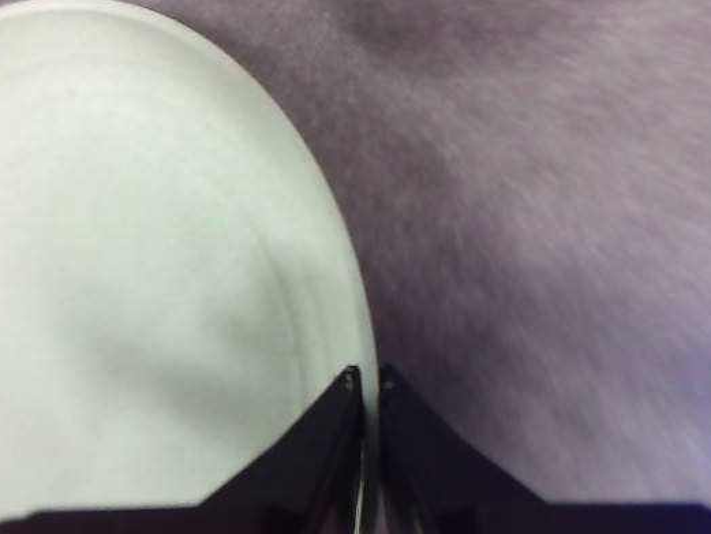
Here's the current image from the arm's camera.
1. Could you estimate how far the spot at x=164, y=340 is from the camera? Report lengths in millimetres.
about 168 mm
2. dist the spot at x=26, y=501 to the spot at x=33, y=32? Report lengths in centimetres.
about 12.8 cm
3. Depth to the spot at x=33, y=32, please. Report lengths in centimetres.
about 16.3 cm
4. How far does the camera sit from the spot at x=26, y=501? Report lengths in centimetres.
about 17.7 cm
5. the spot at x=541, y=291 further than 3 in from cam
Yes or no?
yes
